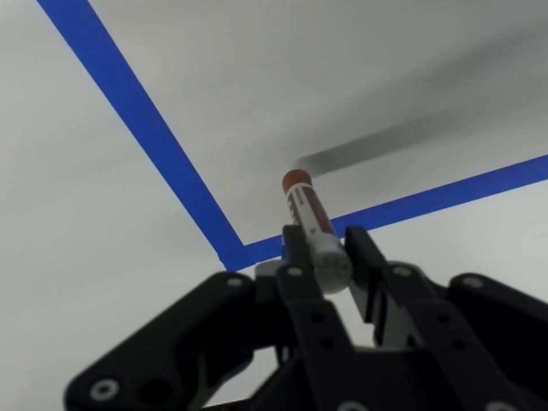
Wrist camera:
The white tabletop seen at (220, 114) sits ten inches from the camera.
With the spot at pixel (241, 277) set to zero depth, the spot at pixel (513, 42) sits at five inches.
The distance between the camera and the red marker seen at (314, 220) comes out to eight inches.
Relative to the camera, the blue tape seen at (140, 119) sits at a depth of ten inches.
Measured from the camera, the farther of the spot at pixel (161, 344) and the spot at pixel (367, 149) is the spot at pixel (367, 149).
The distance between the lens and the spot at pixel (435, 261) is fourteen inches.
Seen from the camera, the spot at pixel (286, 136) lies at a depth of eleven inches.
